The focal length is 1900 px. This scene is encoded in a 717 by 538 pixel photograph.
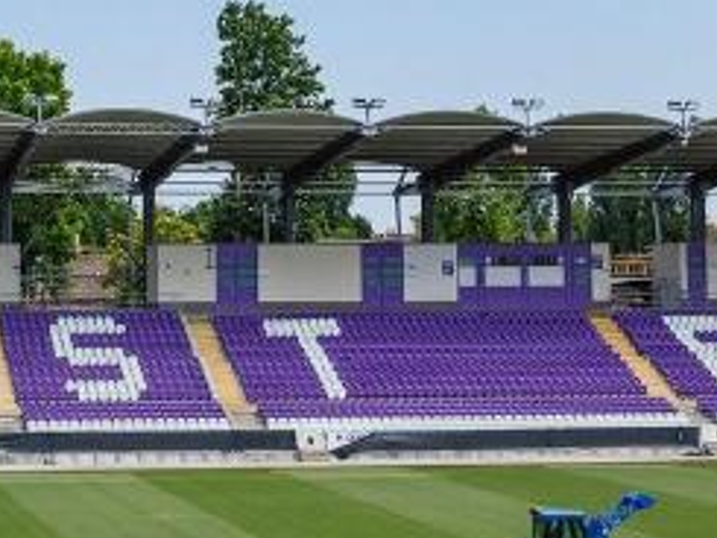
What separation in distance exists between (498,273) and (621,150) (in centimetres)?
585

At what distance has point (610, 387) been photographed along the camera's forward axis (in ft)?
178

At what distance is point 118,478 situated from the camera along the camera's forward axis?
42280 mm

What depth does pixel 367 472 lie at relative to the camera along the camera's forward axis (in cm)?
4402

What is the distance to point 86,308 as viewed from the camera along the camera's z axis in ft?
183

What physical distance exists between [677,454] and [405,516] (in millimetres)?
14448

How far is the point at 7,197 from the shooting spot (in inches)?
2189

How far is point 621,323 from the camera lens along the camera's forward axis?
2333 inches

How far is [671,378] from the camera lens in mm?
55536

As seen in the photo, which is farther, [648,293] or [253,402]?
[648,293]

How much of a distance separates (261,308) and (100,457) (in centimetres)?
1263

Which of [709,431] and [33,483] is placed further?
[709,431]

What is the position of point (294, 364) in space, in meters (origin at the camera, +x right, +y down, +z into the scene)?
(-1.81, 2.63, 53.52)

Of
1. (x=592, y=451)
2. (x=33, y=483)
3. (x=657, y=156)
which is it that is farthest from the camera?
(x=657, y=156)

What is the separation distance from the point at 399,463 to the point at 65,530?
1418 cm

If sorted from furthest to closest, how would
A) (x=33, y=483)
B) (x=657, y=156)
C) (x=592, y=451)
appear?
(x=657, y=156)
(x=592, y=451)
(x=33, y=483)

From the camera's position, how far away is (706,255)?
6199 cm

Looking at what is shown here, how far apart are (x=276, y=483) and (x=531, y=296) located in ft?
66.9

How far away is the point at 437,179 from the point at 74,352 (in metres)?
13.1

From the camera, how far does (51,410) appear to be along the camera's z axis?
48586mm

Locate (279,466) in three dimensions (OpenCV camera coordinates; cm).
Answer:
(-188, 462, 4531)

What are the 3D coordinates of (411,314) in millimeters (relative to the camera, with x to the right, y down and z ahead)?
(1515, 1339, 58349)

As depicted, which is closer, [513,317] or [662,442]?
[662,442]
